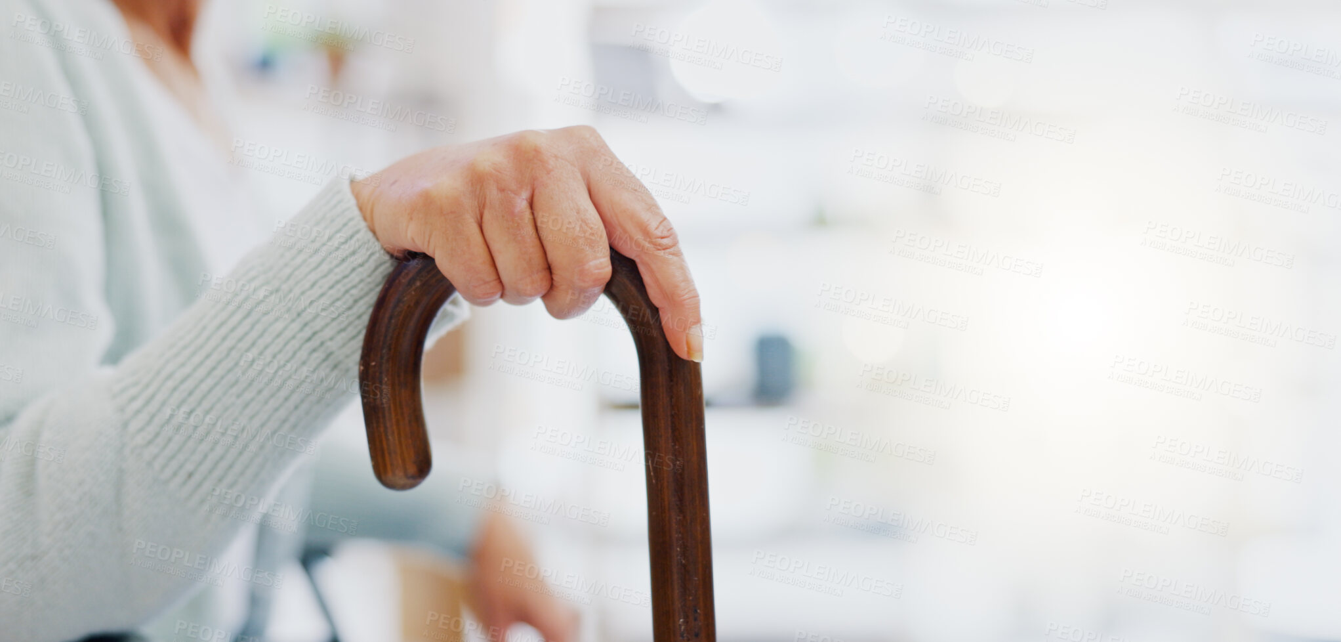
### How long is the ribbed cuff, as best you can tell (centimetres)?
Approx. 11.0 centimeters

